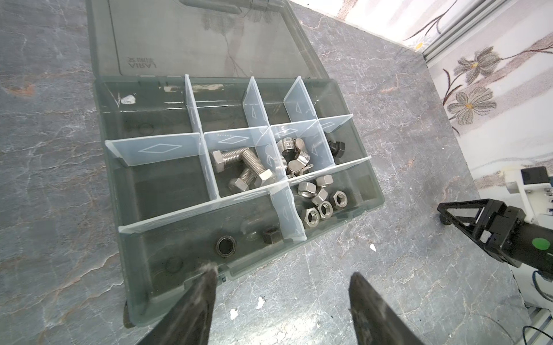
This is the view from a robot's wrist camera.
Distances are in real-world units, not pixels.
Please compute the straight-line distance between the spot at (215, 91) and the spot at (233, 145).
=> 6.5 centimetres
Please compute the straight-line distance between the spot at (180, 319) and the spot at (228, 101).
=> 23.9 centimetres
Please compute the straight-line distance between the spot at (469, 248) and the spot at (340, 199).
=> 34.9 centimetres
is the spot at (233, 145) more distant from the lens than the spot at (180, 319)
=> yes
